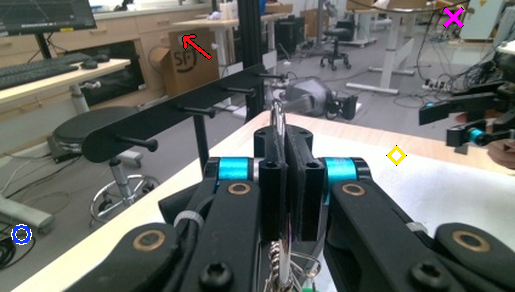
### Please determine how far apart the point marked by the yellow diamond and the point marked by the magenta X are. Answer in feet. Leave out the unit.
14.8

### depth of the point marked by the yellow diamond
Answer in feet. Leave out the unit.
1.6

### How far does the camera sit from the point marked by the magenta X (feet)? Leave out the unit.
12.2

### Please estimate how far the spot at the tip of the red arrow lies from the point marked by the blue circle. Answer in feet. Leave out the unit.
6.0

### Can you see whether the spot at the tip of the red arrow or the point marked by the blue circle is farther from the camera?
spot at the tip of the red arrow

